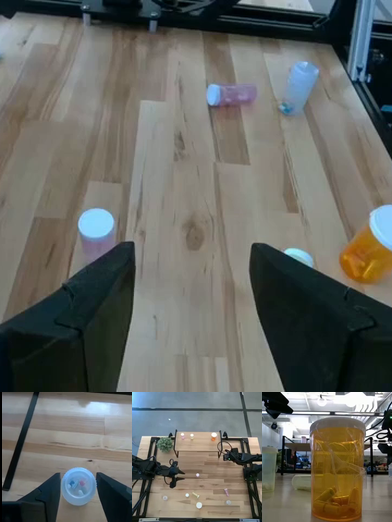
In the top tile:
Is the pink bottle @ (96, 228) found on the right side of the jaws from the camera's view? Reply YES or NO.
NO

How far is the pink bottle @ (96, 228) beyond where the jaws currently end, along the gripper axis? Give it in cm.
13.9 cm forward.

